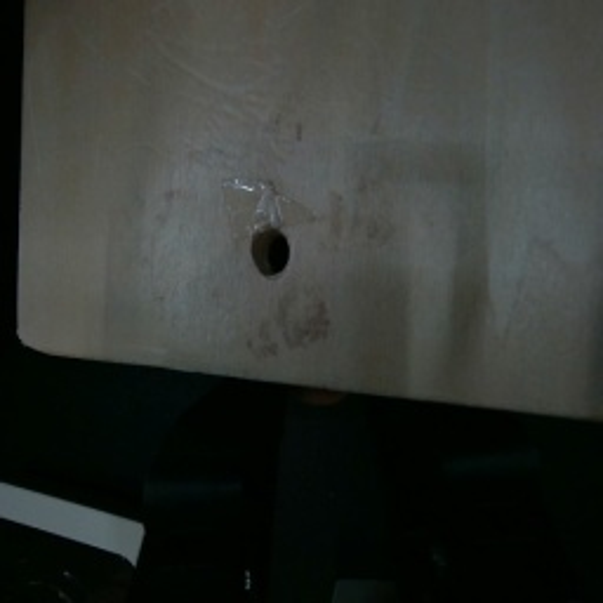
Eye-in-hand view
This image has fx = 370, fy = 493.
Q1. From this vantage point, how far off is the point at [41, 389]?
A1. 0.192 m.

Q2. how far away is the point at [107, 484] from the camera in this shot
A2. 0.181 m.

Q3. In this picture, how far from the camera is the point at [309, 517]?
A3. 0.170 m.

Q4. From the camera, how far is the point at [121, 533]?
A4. 0.165 m.

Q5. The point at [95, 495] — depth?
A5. 0.178 m.

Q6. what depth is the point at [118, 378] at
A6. 0.182 m.

